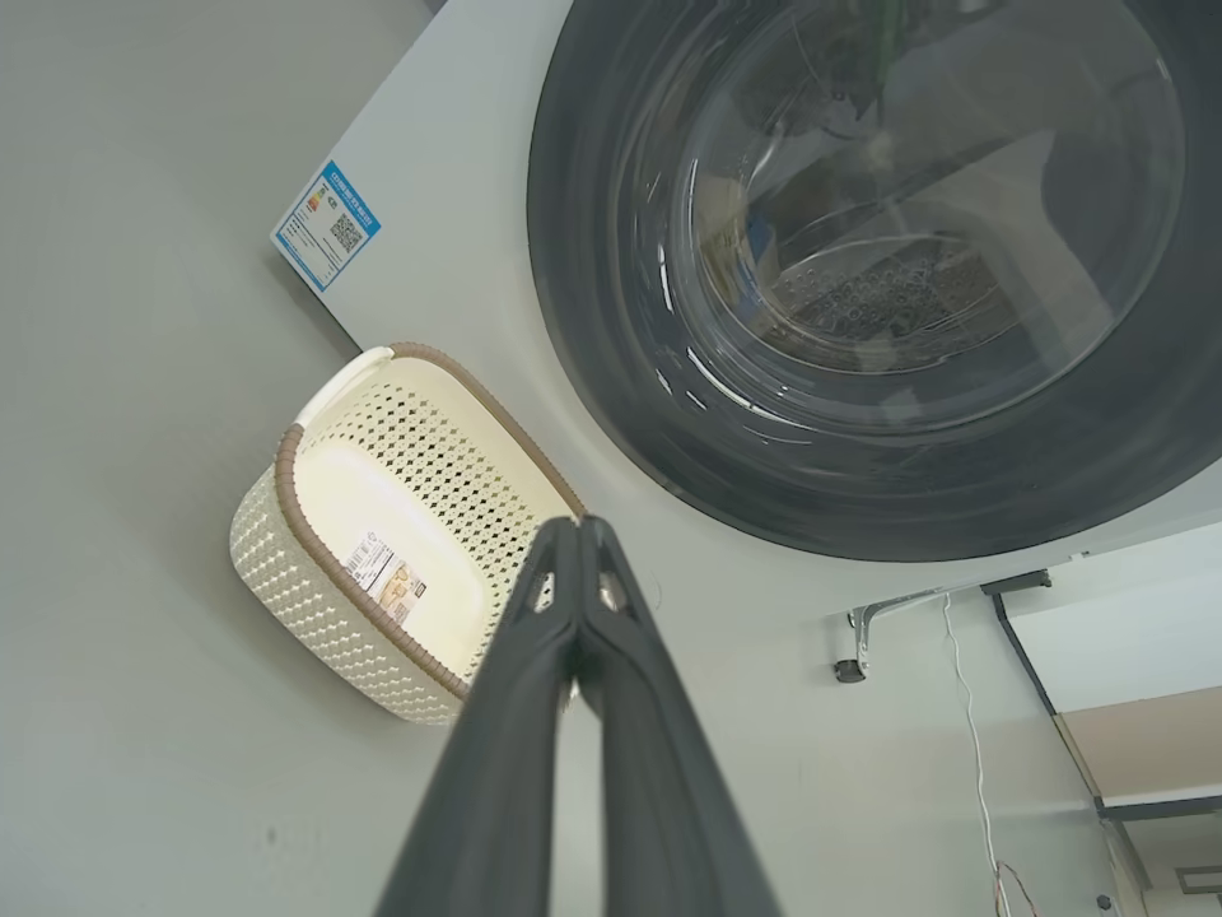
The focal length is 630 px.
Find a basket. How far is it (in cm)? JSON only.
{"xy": [396, 524], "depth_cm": 59.7}
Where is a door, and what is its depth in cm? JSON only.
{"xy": [956, 269], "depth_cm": 43.2}
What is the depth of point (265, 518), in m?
0.41
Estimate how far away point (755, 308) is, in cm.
49.3
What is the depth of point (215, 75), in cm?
67.5
